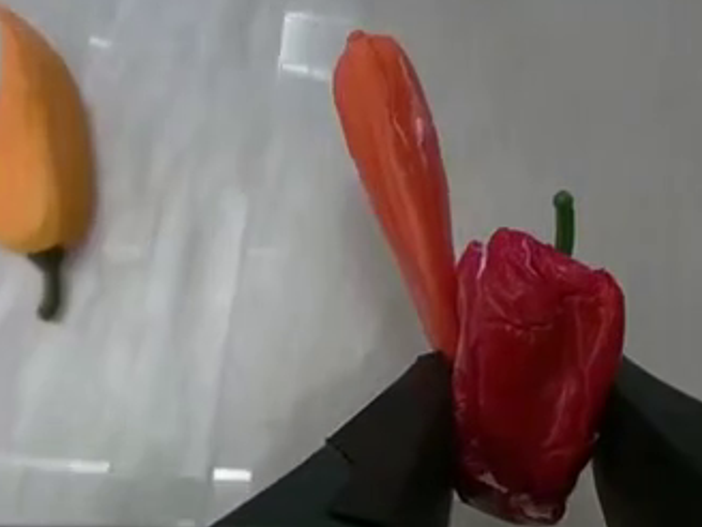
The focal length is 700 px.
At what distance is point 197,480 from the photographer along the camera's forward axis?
0.135 m

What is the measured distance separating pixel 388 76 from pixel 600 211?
66mm

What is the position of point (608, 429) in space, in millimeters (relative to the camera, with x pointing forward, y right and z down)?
(89, 35, 22)

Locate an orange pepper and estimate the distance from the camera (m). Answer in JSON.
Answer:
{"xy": [399, 155], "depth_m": 0.104}

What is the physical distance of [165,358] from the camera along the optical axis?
141 mm

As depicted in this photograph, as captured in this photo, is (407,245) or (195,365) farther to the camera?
(195,365)

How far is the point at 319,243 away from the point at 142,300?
36mm

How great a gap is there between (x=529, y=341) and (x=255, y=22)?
108 millimetres

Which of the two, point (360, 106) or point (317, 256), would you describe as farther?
point (317, 256)

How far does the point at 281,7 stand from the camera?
0.528 ft

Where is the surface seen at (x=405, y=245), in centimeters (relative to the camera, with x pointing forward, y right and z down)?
(10.1, 0.8, -0.3)

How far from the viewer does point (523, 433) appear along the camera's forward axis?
81 millimetres

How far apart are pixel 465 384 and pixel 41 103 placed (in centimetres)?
10.7

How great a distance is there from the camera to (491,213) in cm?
14.8

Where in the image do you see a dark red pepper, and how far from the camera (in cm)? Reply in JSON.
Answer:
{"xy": [533, 371], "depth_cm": 8.2}

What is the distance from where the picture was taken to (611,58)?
15.8cm

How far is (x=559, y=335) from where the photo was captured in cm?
8.3

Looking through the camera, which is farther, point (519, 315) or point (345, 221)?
point (345, 221)

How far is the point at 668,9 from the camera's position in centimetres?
16.2
